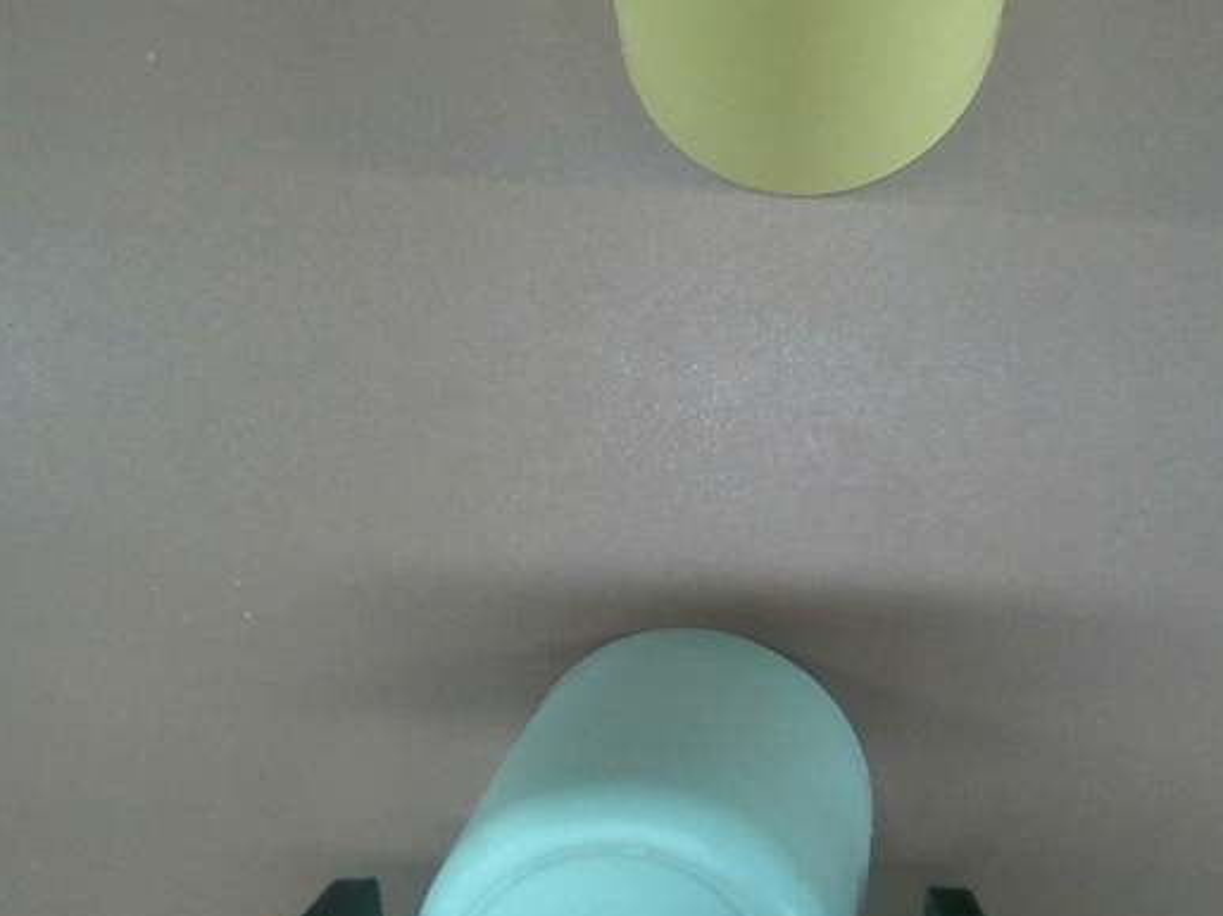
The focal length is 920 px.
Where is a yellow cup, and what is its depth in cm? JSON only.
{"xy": [807, 84], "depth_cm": 14.9}
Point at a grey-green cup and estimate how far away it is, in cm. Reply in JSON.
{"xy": [660, 822], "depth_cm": 11.1}
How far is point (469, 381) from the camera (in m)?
0.193
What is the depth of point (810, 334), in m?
0.188
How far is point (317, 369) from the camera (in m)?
0.196
